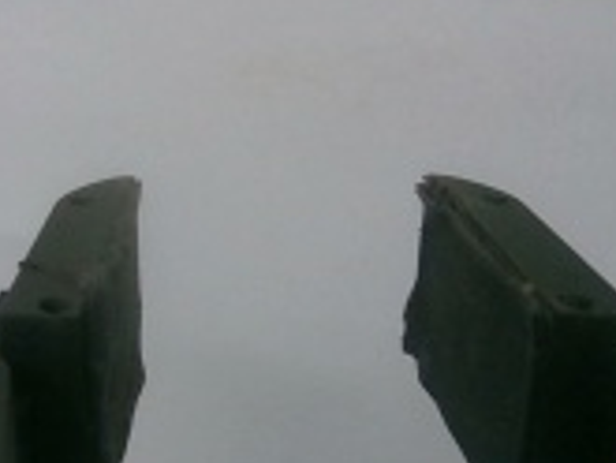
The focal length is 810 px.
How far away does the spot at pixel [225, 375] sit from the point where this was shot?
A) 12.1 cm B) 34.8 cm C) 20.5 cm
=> C
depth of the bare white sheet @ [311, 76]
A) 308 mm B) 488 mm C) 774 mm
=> A
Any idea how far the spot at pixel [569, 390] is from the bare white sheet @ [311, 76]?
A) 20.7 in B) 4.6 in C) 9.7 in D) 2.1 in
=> C
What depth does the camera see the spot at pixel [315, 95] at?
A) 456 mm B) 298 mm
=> B
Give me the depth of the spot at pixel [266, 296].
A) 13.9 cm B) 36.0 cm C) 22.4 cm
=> C
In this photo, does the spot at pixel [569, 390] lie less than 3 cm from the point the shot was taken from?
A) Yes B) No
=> B
